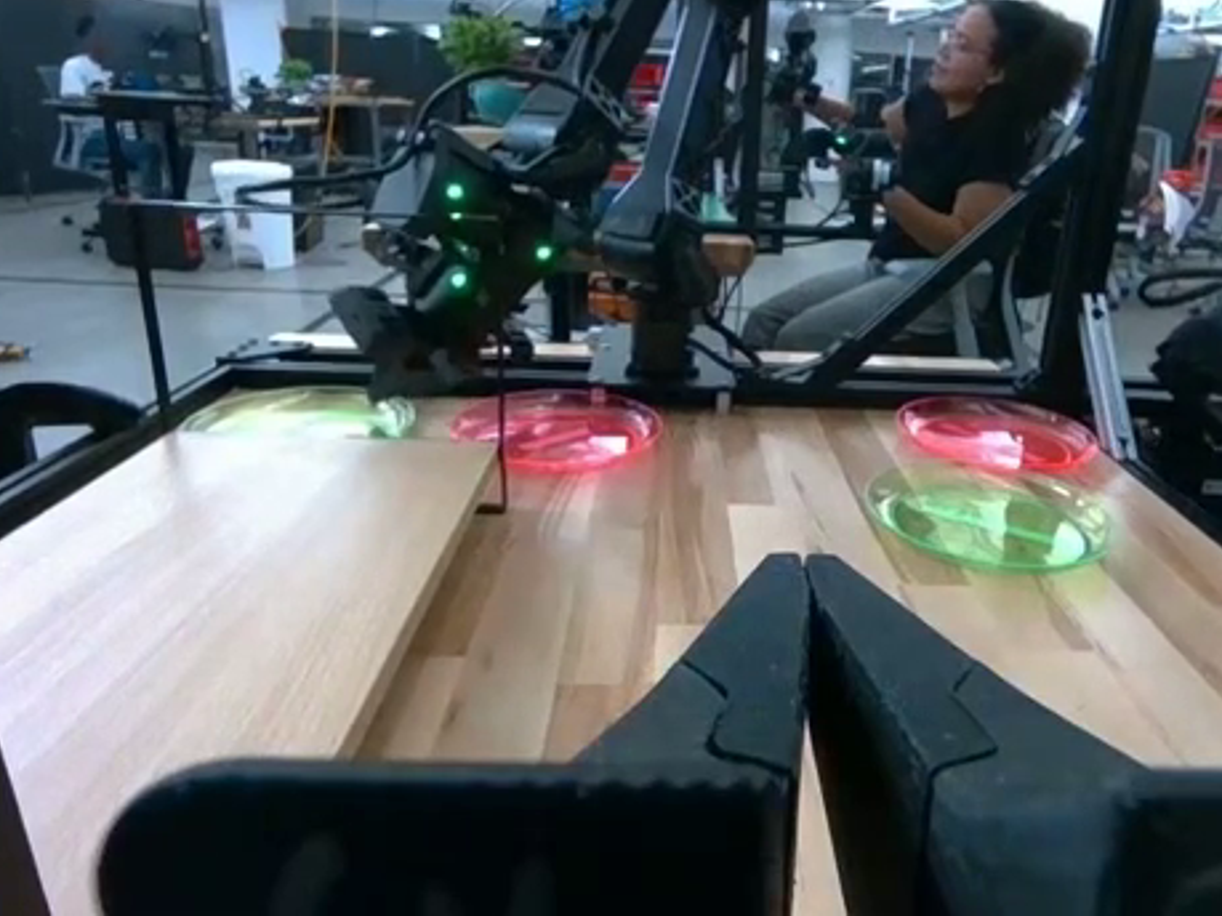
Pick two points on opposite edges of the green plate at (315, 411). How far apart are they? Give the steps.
True size ≈ 17.0 cm
Edge pixels: (206, 408), (414, 414)
Size in the image = √((414 − 206)² + (414 − 408)²) = 208 px
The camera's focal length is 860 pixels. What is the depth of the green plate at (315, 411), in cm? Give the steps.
Depth = focal length × true size ÷ size in the image = 860 × 17.0 ÷ 208 = 70.3 cm
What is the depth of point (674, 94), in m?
0.704
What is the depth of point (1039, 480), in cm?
63.9
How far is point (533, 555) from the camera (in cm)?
50.2
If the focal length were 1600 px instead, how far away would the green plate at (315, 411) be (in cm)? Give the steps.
Depth = focal length × true size ÷ size in the image = 1600 × 17.0 ÷ 208 = 130.8 cm
